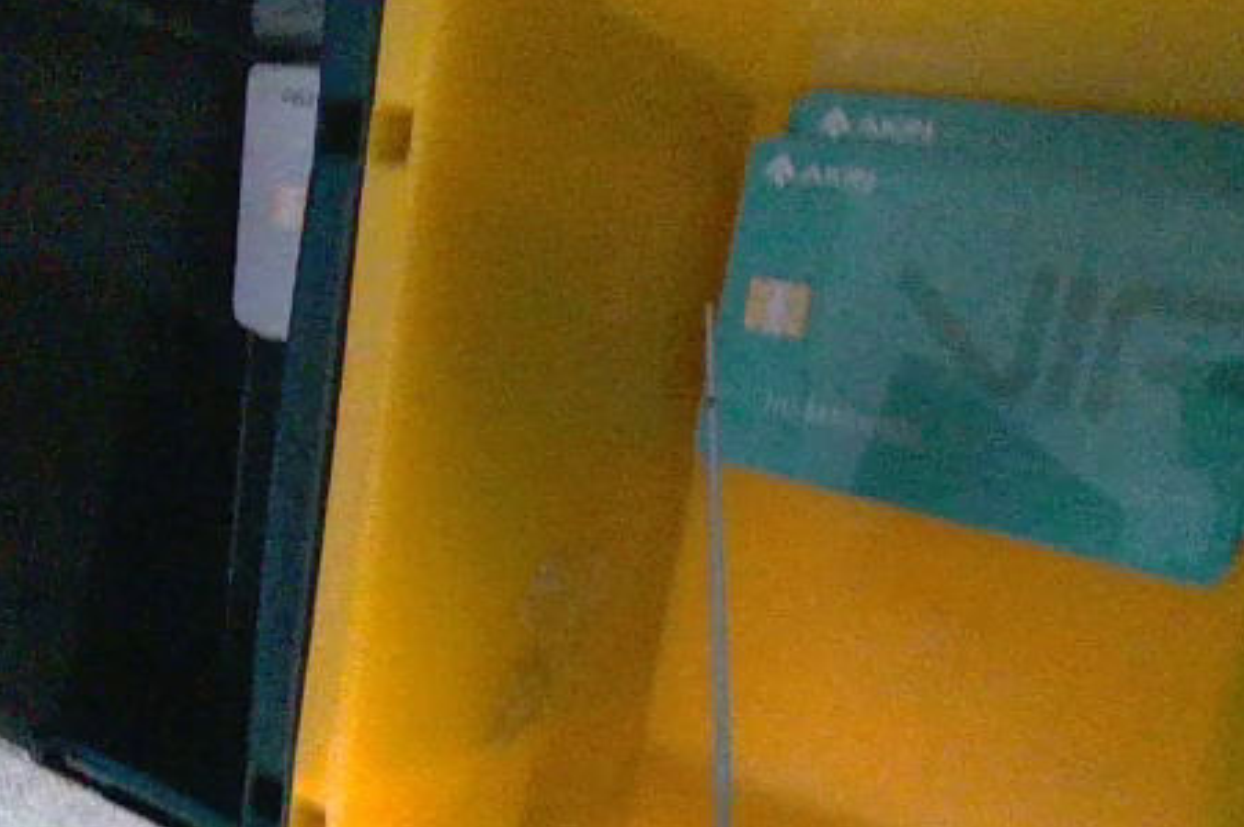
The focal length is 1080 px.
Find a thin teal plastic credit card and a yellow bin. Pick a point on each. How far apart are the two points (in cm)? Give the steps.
Thin teal plastic credit card: pixel (1035, 348), depth: about 15.7 cm
Yellow bin: pixel (1107, 789), depth: about 16.8 cm
Gap in the image plane: about 6.8 cm
Depth gap = 16.8 - 15.7 = 1.1 cm
Total distance = sqrt(gap in the image plane^2 + depth gap^2) = sqrt(6.8^2 + 1.1^2) = 6.9 cm
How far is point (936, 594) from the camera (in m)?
0.175
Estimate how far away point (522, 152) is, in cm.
13.5
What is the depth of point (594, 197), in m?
0.149
